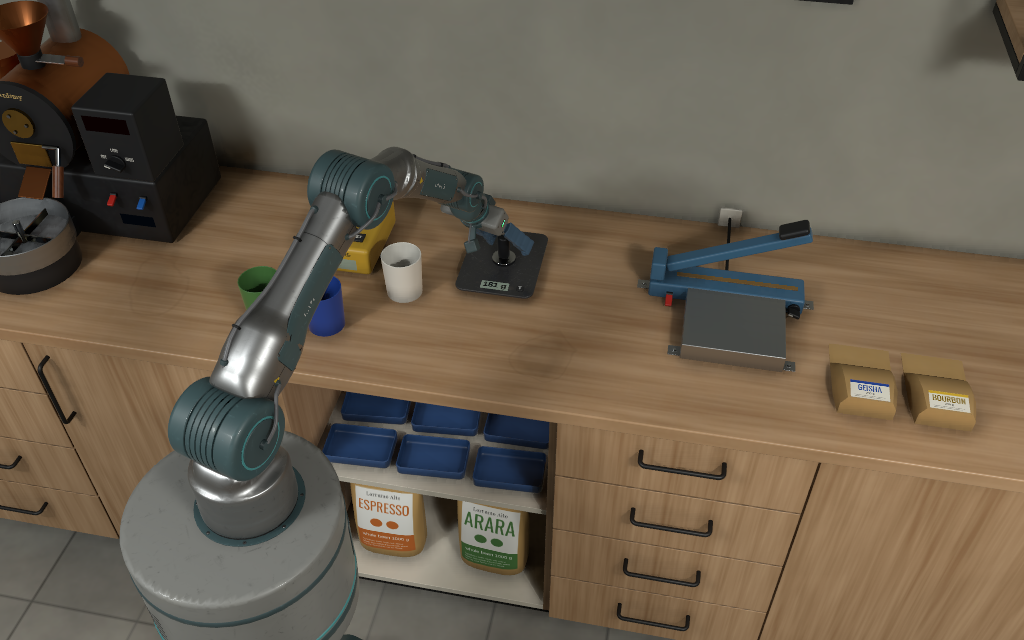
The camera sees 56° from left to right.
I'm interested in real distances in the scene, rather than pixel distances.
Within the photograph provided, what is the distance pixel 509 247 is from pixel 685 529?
0.697 m

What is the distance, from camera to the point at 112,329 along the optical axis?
77.32 inches

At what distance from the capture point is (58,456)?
2.307 meters

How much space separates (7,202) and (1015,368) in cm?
214.2

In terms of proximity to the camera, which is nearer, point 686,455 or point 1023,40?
point 1023,40

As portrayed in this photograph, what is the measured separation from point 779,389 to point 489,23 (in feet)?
3.121

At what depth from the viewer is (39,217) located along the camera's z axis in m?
2.104

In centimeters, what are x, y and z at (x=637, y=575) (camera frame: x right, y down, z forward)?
(27.5, 56.0, 209.0)

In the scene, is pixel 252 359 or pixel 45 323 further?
pixel 45 323

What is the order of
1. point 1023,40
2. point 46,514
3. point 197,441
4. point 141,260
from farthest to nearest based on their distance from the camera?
1. point 46,514
2. point 141,260
3. point 1023,40
4. point 197,441

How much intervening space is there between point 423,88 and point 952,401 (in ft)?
4.145

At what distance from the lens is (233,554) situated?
143.3 centimetres

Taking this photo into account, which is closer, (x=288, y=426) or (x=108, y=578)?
(x=288, y=426)

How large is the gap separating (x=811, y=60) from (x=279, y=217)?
122.3 cm

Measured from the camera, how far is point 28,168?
2084 millimetres

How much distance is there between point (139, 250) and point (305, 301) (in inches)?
36.51

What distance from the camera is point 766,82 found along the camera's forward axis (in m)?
1.957

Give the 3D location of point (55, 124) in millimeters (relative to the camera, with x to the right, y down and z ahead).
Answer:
(-952, -408, 1991)

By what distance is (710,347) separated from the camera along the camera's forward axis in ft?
6.111

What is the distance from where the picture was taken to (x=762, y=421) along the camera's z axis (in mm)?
1777

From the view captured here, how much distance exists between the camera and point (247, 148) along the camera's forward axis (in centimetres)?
234.3

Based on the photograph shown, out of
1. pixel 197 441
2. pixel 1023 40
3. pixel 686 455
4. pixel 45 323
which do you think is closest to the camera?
pixel 197 441

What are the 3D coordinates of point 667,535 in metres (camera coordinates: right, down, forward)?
(0.331, 0.459, 2.034)
